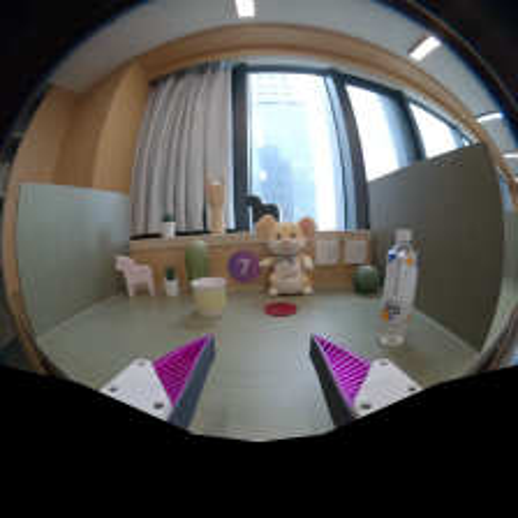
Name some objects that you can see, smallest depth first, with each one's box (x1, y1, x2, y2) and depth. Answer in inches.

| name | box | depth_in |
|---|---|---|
| clear plastic bottle | [377, 229, 419, 347] | 10.9 |
| pale yellow cup | [190, 278, 227, 317] | 18.7 |
| red round coaster | [264, 303, 298, 317] | 21.2 |
| round green cactus | [354, 266, 379, 294] | 22.9 |
| pink horse figurine | [116, 257, 155, 296] | 24.5 |
| mouse plush toy | [257, 215, 317, 296] | 24.7 |
| tall green cactus | [185, 240, 208, 282] | 25.4 |
| small potted plant | [164, 266, 178, 296] | 26.0 |
| small potted plant | [162, 213, 176, 238] | 29.0 |
| purple round sign | [229, 250, 261, 282] | 29.0 |
| black horse figurine | [245, 194, 280, 222] | 30.3 |
| wooden hand model | [206, 169, 227, 234] | 31.2 |
| gray curtain | [132, 62, 234, 234] | 36.7 |

